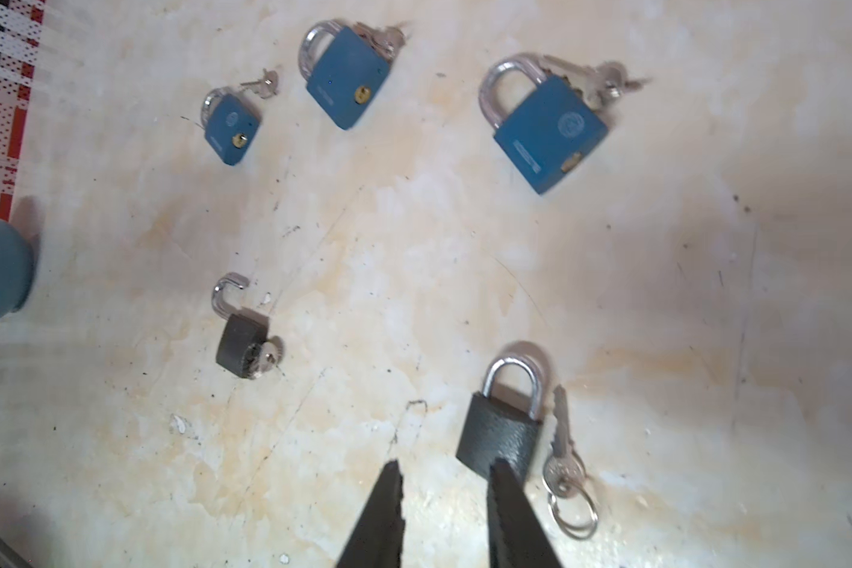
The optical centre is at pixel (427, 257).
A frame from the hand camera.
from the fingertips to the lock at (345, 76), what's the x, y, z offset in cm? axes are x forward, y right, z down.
(13.8, -5.3, -14.8)

